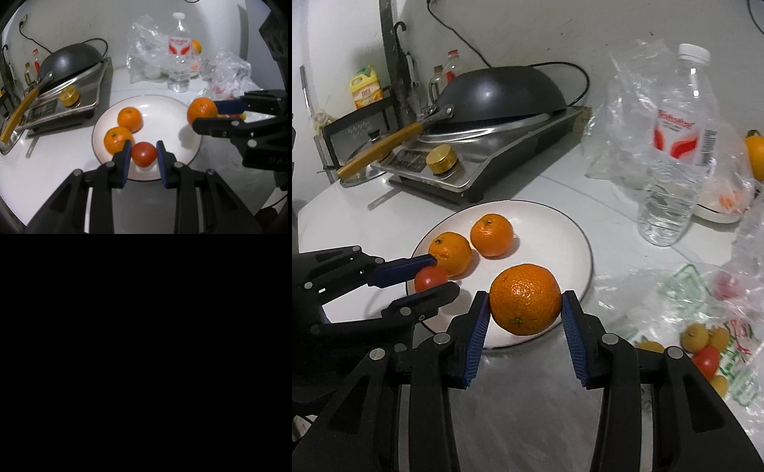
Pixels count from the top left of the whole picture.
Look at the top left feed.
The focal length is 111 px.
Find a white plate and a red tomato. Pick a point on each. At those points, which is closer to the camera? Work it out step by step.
White plate: at (162, 108), depth ≈ 22.1 cm
Red tomato: at (143, 154), depth ≈ 10.2 cm
Compare the depths: 10.2 < 22.1
Closer: red tomato
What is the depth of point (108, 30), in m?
0.40
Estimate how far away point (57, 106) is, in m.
0.18
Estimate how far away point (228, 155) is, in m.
0.14
